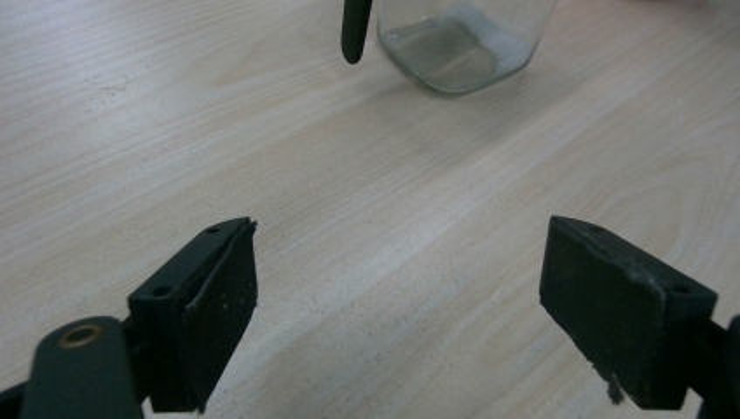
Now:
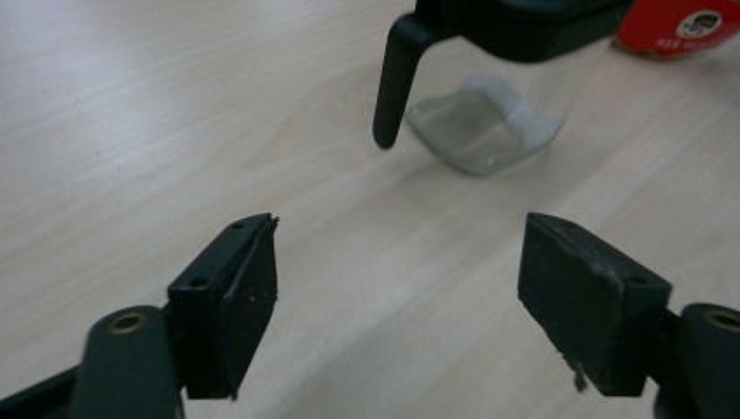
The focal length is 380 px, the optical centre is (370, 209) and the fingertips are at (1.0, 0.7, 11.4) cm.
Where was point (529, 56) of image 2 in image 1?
out of view
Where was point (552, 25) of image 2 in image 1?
out of view
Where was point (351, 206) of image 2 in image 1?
[320, 120]
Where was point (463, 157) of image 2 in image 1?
[436, 80]
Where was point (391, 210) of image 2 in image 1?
[359, 124]
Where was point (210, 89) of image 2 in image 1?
[185, 10]
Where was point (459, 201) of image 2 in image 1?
[427, 119]
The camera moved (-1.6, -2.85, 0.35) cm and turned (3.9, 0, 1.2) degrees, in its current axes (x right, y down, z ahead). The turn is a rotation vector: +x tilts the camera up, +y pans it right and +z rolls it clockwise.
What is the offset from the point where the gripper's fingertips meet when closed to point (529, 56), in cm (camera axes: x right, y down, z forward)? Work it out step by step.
Match in image 1: out of view, so can't triangulate
Estimated depth ≈ 14.2 cm
Right of the camera = (x − centre x) × depth / focal length = (529 − 370) × 14.2 / 380 = 5.9 cm
Down from the camera = (y − centre y) × depth / focal length = (56 − 209) × 14.2 / 380 = -5.7 cm
Offset = (right, down, depth) − fingertips = (5.9, -5.7, 14.2) − (1.0, 0.7, 11.4) = (4.9, -6.4, 2.8) cm
Is that point where the fingertips would close? no
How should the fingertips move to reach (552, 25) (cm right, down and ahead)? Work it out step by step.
Match in image 1: out of view, so can't triangulate
Estimated depth ≈ 13.4 cm
Right of the camera = (x − centre x) × depth / focal length = (552 − 370) × 13.4 / 380 = 6.4 cm
Down from the camera = (y − centre y) × depth / focal length = (25 − 209) × 13.4 / 380 = -6.5 cm
Offset = (right, down, depth) − fingertips = (6.4, -6.5, 13.4) − (1.0, 0.7, 11.4) = (5.4, -7.2, 2.0) cm
Is that point where the fingertips would close? no
